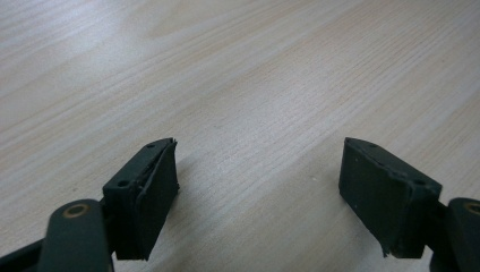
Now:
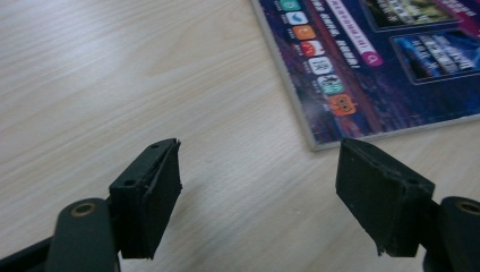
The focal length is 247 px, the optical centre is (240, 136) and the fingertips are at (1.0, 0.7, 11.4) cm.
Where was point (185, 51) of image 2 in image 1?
[189, 11]
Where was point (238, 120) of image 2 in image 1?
[248, 83]
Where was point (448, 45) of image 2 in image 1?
out of view
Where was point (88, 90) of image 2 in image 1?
[88, 54]
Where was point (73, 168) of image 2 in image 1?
[75, 135]
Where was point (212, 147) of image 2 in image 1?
[220, 112]
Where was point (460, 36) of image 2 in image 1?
out of view
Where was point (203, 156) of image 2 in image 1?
[211, 122]
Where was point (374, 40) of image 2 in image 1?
out of view
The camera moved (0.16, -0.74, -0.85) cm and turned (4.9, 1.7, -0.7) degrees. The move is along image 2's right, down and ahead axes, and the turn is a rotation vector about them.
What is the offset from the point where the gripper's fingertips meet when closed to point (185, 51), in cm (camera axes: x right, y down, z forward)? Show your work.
Match in image 1: (189, 11)
Lens distortion: small
Corrected for the turn = (189, 11) rotated by (-4.9, -1.7, 0.7) degrees = (185, 35)
Disparity in y = 35 - 51 = -16 px
Pixels from centre = 35 - 136 = -101 px
Depth = (focal length × move down - pixels from centre × move ahead) / disparity = (247 × (-0.74) - (-101) × (-0.85)) / (-16) = (-182.78 - 85.85) / (-16) = -268.63 / (-16) = 16.8 cm
Right of the camera = (x - centre x) × depth / focal length = (185 - 240) × 16.8 / 247 = -3.7 cm
Down from the camera = (y - centre y) × depth / focal length = (51 - 136) × 16.8 / 247 = -5.8 cm
Offset = (right, down, depth) - fingertips = (-3.7, -5.8, 16.8) - (1.0, 0.7, 11.4) = (-4.7, -6.5, 5.4) cm
Is that point where the fingertips would close? no
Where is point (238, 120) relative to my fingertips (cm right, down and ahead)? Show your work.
Match in image 1: (248, 83)
Lens distortion: small
Corrected for the turn = (248, 83) rotated by (-4.9, -1.7, 0.7) degrees = (241, 105)
Disparity in y = 105 - 120 = -15 px
Pixels from centre = 105 - 136 = -31 px
Depth = (focal length × move down - pixels from centre × move ahead) / disparity = (247 × (-0.74) - (-31) × (-0.85)) / (-15) = (-182.78 - 26.35) / (-15) = -209.13 / (-15) = 13.9 cm
Right of the camera = (x - centre x) × depth / focal length = (238 - 240) × 13.9 / 247 = -0.1 cm
Down from the camera = (y - centre y) × depth / focal length = (120 - 136) × 13.9 / 247 = -0.9 cm
Offset = (right, down, depth) - fingertips = (-0.1, -0.9, 13.9) - (1.0, 0.7, 11.4) = (-1.1, -1.6, 2.5) cm
Is that point where the fingertips would close? no
